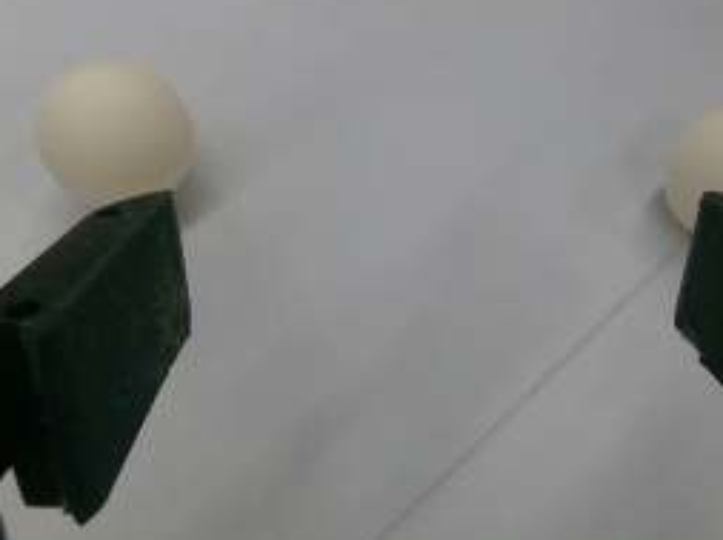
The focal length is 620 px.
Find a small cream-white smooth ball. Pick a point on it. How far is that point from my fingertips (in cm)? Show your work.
Where the fingertips would meet: at (421, 253), depth ≈ 10.8 cm
Small cream-white smooth ball: at (115, 124), depth ≈ 15.4 cm
Forward = object depth - fingertip depth = 15.4 - 10.8 = 4.6 cm
Right of the fingertips ≈ -7.4 cm
Down from the fingertips ≈ -3.4 cm
Distance = √(forward² + right² + down²) = √(4.6² + (-7.4)² + (-3.4)²) = 9.4 cm
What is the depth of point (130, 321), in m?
0.083
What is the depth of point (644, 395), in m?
0.167
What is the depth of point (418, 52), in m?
0.218
